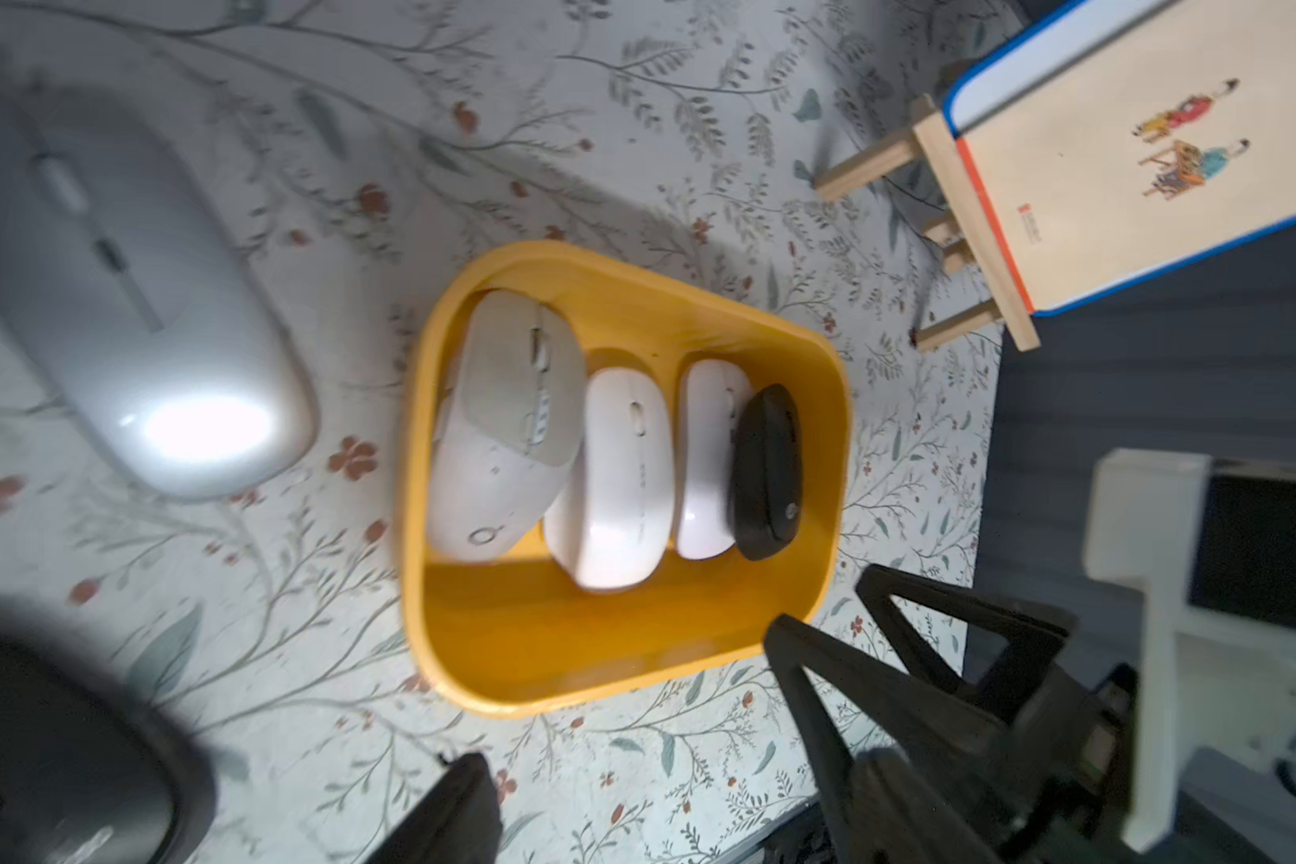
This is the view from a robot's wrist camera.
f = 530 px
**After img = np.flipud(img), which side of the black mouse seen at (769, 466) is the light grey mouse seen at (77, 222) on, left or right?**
left

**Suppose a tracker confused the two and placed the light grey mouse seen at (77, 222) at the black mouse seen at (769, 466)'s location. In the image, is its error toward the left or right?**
right

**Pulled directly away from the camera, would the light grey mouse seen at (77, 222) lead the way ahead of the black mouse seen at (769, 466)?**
no

